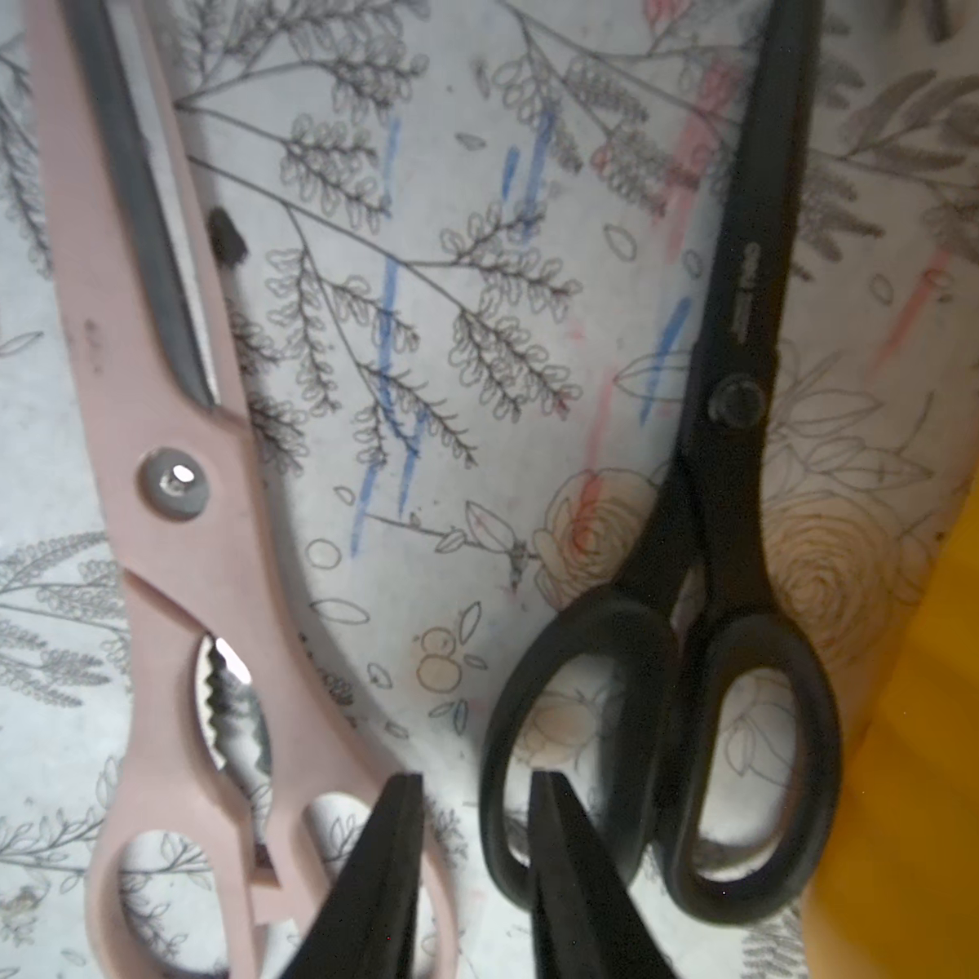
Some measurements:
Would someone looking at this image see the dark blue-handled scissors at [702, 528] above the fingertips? Yes.
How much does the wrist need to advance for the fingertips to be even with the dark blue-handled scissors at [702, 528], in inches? Around 1.0 inches forward.
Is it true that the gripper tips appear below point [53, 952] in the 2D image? No.
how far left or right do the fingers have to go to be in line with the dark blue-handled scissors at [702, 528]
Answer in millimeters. That's 41 millimeters to the right.
